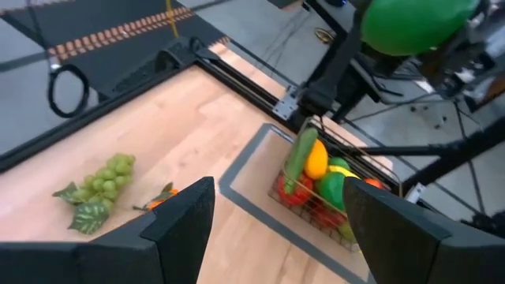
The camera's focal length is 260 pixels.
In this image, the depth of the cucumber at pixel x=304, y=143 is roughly 55.9 cm.
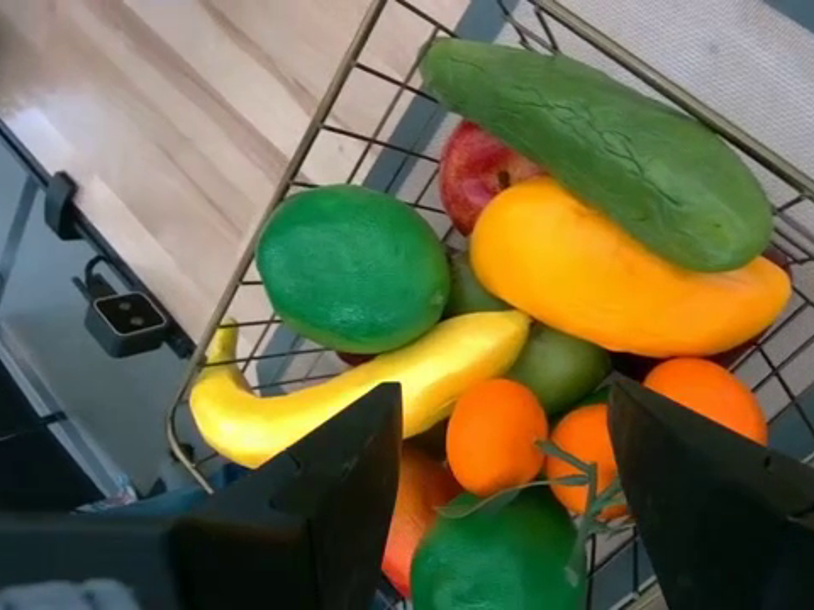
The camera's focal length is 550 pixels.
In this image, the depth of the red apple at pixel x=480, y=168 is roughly 24.9 cm.
